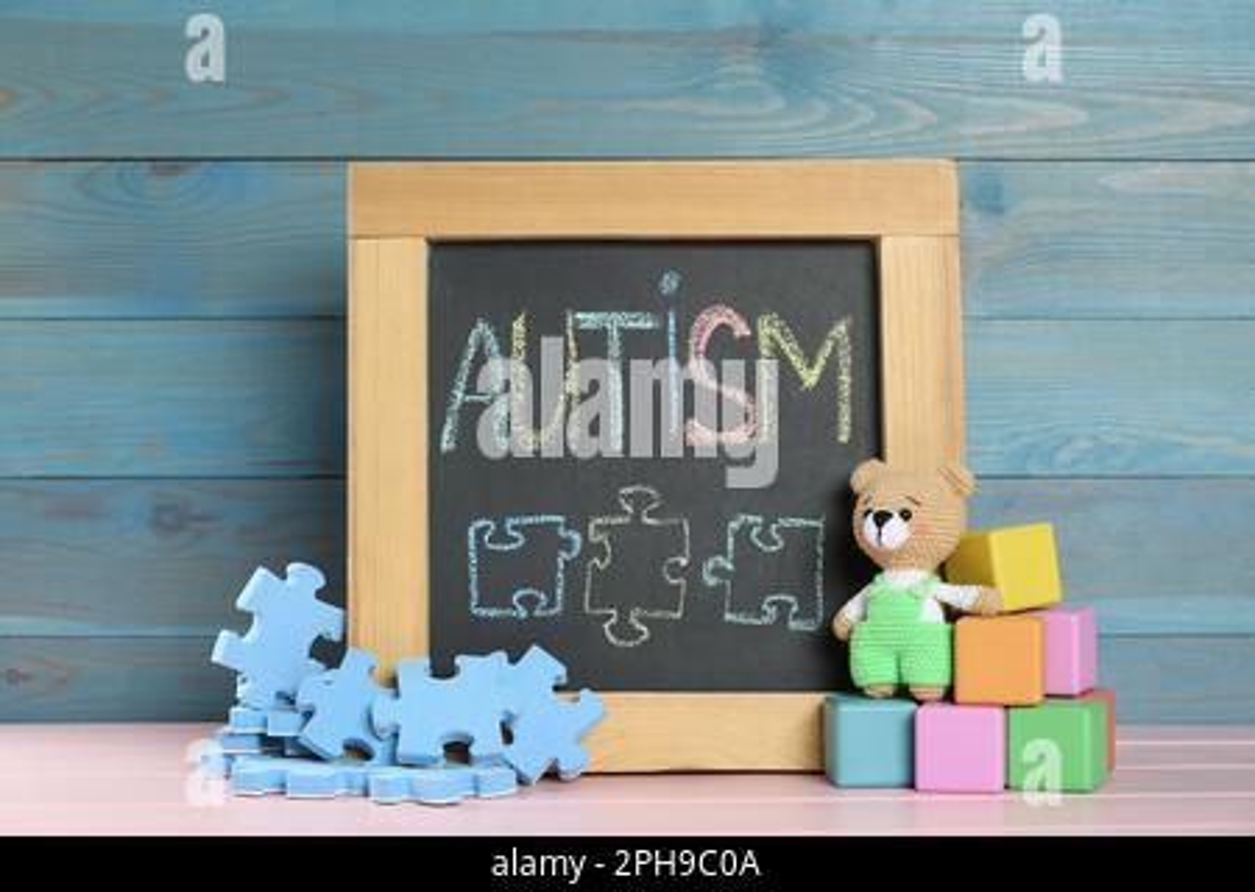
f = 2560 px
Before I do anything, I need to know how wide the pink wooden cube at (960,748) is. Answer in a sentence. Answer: To grasp the pink wooden cube at (960,748), the gripper must open about 1.6 inches.
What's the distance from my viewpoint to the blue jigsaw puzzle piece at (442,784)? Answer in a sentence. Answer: The blue jigsaw puzzle piece at (442,784) appears at a camera distance of 43.9 inches.
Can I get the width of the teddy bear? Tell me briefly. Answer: Width-wise, the teddy bear comes in at 2.7 inches.
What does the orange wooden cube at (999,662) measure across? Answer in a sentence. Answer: The true width of the orange wooden cube at (999,662) is 1.6 inches.
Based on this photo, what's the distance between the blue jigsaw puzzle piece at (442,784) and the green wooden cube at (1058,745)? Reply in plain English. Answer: Straight-line distance, the blue jigsaw puzzle piece at (442,784) to the green wooden cube at (1058,745): 10.8 inches.
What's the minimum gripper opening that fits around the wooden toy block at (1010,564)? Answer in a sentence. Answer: Measured across, the wooden toy block at (1010,564) comes to 1.5 inches.
